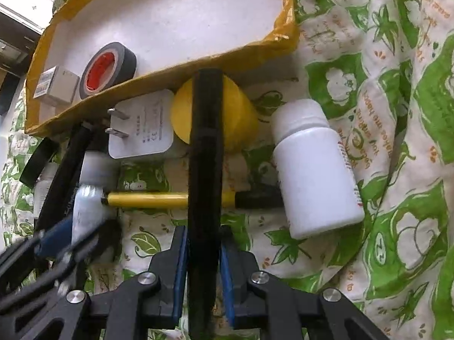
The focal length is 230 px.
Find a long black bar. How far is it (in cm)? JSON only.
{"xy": [204, 189], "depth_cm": 10.2}
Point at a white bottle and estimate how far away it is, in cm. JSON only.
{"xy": [315, 170], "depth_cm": 8.7}
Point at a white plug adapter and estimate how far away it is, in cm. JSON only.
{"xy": [143, 130], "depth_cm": 13.5}
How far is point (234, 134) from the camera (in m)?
0.109
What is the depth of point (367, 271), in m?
0.073
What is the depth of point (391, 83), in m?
0.073
